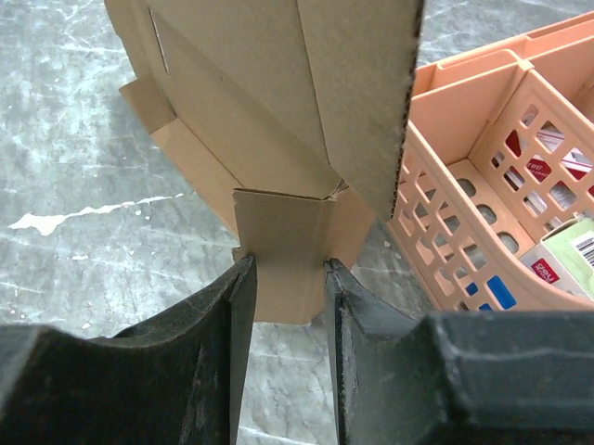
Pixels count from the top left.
[request] How far in the gripper's pointing direction does the box near x=561, y=259 lie beyond the fingertips? Reply in plain English.
[reply] 0.6 in along the approach axis.
[request] Left or right of the gripper: the box near x=561, y=259? Reply in plain English.
[reply] Should be right.
